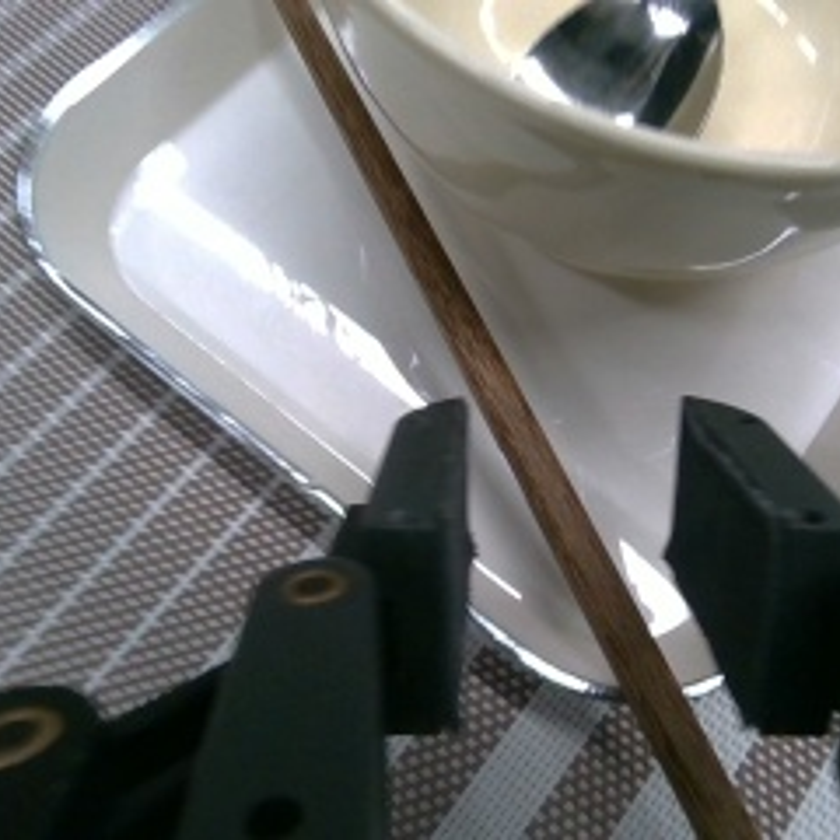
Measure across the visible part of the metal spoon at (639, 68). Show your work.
Real size ≈ 3.4 cm
Endpoints: (519, 68), (719, 68)
Apparent size = 719 − 519 = 200 px
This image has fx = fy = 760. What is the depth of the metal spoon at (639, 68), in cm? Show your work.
Depth = focal length × real size ÷ apparent size = 760 × 3.4 ÷ 200 = 12.9 cm
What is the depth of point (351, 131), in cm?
13.9
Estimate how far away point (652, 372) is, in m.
0.144
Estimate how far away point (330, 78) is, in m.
0.147
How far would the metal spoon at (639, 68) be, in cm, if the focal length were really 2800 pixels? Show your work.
Depth = focal length × real size ÷ apparent size = 2800 × 3.4 ÷ 200 = 47.6 cm
